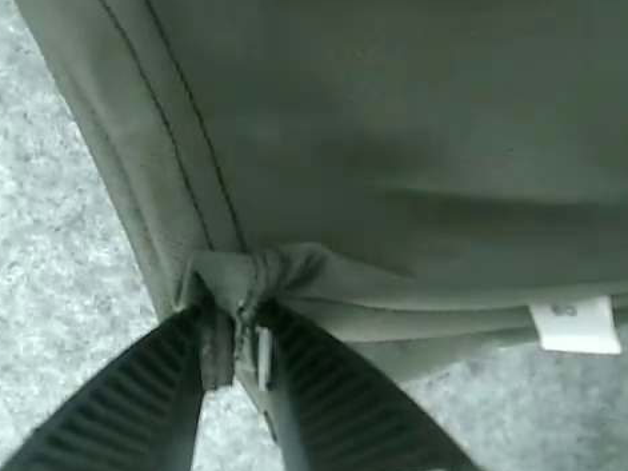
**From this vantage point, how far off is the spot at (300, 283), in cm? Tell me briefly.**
The depth of the spot at (300, 283) is 13.9 cm.

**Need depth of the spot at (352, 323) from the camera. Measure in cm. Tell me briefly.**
The spot at (352, 323) is at a depth of 14.5 cm.

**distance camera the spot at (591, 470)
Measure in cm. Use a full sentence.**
The distance from the camera to the spot at (591, 470) is 19.4 cm.

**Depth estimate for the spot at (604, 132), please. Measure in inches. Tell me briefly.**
The spot at (604, 132) sits 5.3 in from the camera.

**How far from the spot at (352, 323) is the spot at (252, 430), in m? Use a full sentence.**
The segment joining the spot at (252, 430) and the spot at (352, 323) has a length of 0.054 m.

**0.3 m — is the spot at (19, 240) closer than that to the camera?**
Yep.

